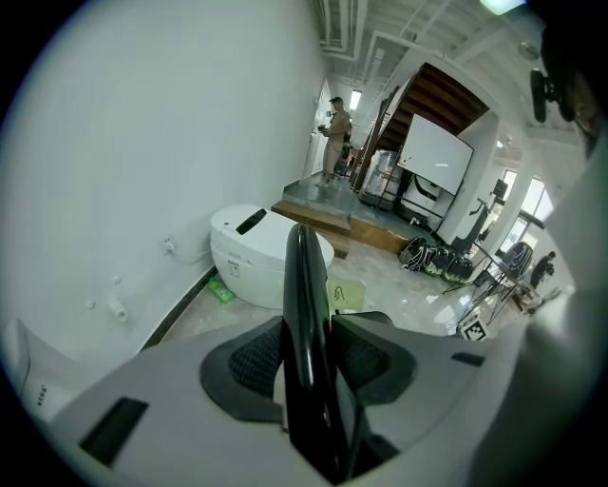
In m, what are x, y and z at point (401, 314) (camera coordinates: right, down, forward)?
(0.847, 0.615, 1.071)

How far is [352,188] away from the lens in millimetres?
3492

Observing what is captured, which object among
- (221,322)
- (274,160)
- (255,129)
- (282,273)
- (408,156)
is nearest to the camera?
(282,273)

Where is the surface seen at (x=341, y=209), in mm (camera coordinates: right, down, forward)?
(507, -514, 1997)

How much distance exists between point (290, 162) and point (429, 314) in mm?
2508

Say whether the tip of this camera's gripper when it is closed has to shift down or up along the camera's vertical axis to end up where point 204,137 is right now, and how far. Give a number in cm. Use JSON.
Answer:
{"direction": "up", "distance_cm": 59.7}

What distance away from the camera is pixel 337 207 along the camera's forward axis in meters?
2.023

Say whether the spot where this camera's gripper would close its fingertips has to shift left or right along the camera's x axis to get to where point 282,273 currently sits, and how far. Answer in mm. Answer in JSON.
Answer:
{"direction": "left", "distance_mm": 117}

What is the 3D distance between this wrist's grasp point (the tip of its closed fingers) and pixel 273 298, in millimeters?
761

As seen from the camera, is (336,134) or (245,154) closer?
(245,154)

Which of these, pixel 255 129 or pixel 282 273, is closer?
pixel 282 273

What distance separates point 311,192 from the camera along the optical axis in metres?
2.385

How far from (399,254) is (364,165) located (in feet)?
7.856

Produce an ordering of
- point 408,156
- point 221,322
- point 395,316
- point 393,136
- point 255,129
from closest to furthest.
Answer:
point 221,322 → point 255,129 → point 395,316 → point 408,156 → point 393,136

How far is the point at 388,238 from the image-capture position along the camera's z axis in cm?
182.0

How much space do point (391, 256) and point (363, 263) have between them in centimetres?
63.4

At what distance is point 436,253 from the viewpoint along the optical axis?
149.6 cm

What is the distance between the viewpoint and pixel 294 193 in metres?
2.147

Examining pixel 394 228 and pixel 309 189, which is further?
pixel 309 189

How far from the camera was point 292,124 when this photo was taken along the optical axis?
141.6 cm

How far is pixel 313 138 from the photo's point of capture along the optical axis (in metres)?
2.483

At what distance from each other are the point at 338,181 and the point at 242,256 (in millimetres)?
4296

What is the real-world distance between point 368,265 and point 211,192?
5.215ft

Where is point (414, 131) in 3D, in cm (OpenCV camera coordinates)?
(162.6, -171.0, 150.2)

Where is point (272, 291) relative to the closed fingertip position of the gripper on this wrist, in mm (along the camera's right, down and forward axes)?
(-193, 197, 637)

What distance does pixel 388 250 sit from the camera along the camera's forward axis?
1902 millimetres

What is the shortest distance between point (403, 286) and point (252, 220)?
161.5 cm
